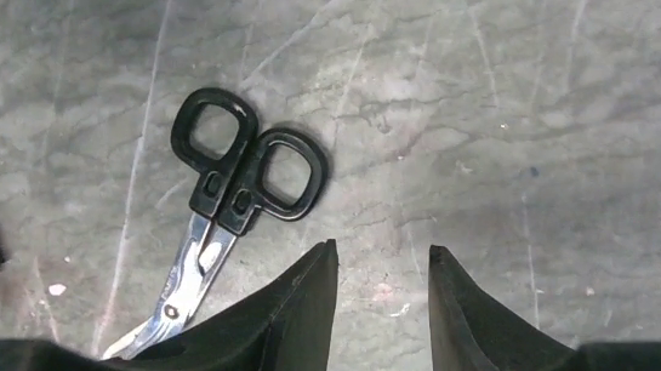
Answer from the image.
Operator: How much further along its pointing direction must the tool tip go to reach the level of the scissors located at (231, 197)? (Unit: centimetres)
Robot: 4.5 cm.
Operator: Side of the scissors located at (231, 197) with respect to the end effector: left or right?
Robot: Left.
